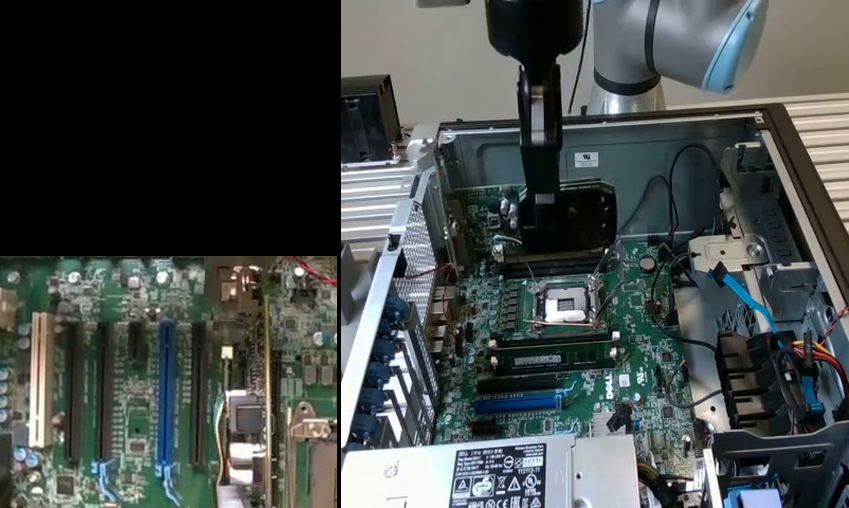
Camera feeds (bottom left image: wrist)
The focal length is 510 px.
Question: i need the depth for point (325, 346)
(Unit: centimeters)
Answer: Approximately 31.3 centimeters.

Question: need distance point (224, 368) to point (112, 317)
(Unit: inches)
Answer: Approximately 3.4 inches.

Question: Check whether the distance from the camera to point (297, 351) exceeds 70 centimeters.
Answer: No.

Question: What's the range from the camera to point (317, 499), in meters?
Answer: Approximately 0.313 meters.

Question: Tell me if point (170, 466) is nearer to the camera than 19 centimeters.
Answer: No.

